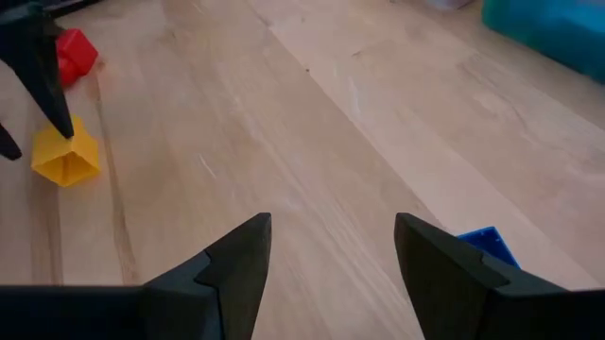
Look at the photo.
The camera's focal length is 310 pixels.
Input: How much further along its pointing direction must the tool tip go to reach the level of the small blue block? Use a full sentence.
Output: Along the gripper's pointing direction, the small blue block lies ahead of the fingertips by 1.8in.
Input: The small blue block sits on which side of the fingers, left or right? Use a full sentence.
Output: With respect to the fingers, the small blue block is located on the right.
